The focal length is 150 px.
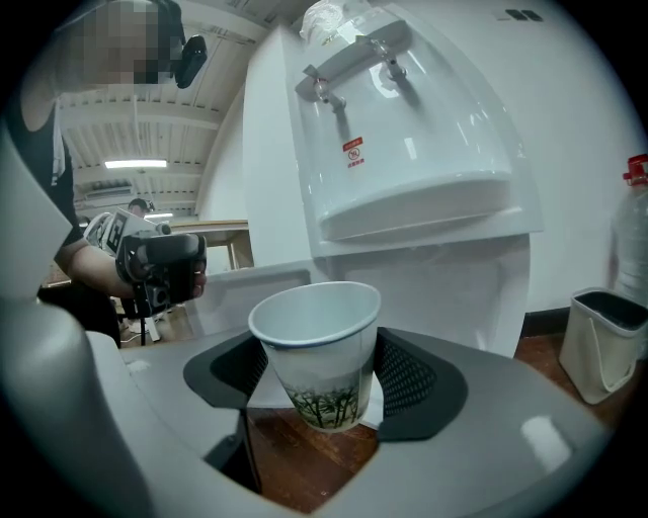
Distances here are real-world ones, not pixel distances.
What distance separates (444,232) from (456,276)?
9.0 cm

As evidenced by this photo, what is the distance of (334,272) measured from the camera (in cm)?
29.1

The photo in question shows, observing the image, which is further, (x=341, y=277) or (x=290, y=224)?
(x=290, y=224)

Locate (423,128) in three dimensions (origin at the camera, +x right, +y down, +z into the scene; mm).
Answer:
(133, -168, 148)

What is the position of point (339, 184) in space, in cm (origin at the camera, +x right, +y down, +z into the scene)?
(2.7, -11.8, 24.3)

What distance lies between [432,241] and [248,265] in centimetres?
178.9

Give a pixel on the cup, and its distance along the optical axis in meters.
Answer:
(319, 344), 0.051 meters

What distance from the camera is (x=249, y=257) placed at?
1.592 m

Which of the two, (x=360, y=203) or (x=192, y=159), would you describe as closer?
(x=360, y=203)

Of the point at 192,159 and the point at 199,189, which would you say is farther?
the point at 199,189

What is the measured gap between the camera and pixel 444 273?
186mm

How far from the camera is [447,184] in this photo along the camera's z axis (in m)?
0.110

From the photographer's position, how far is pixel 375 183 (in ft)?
0.686

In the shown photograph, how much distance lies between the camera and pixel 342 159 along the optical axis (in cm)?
23.4

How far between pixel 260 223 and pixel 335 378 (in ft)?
2.733

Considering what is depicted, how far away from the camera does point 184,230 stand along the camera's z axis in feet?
2.862

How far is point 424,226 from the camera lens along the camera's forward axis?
15.0 centimetres

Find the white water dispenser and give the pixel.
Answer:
(405, 133)

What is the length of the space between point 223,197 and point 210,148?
1.773 metres
